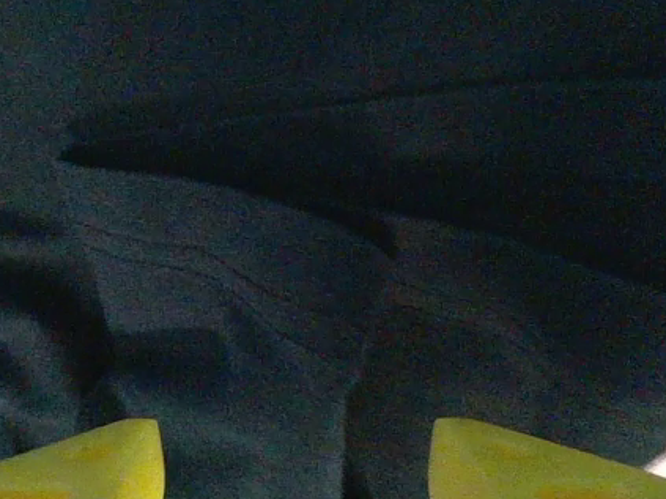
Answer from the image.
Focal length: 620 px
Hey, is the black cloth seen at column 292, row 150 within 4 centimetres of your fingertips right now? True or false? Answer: false
